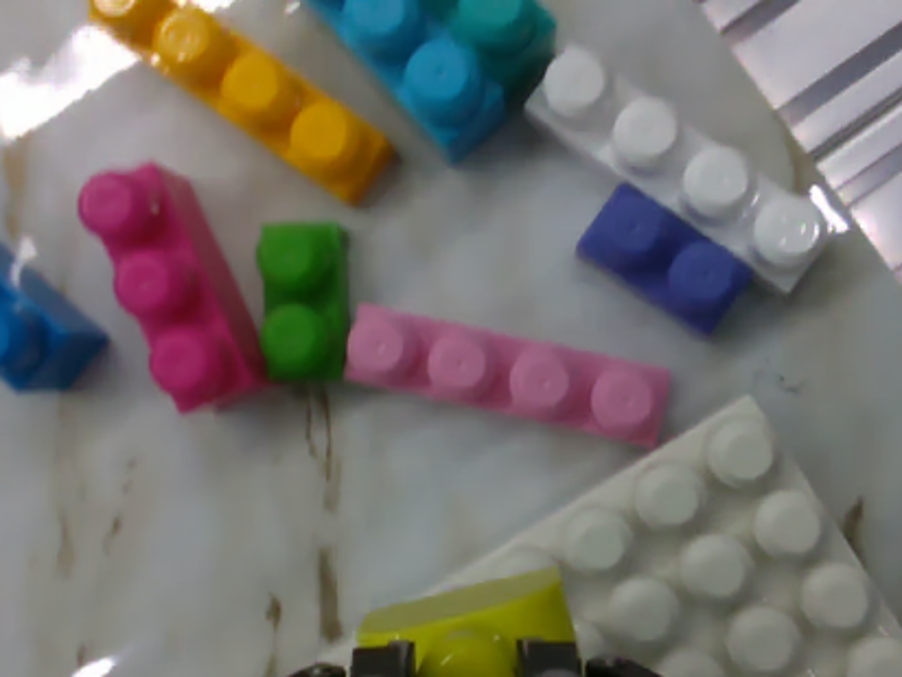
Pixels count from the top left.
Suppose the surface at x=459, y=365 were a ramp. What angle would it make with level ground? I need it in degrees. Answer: About 9 degrees
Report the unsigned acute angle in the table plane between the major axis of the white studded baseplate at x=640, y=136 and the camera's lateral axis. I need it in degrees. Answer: About 35 degrees
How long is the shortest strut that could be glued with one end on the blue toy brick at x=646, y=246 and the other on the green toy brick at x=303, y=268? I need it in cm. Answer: About 9.1 cm
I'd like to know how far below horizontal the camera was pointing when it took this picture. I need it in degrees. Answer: About 85 degrees
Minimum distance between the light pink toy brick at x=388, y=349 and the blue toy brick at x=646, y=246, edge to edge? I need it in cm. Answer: About 2.0 cm
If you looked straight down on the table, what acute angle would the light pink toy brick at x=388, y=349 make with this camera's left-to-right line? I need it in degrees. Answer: About 12 degrees
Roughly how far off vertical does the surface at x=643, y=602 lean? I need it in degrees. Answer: About 78 degrees
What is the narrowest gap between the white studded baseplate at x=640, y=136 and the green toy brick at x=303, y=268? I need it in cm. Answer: About 8.5 cm
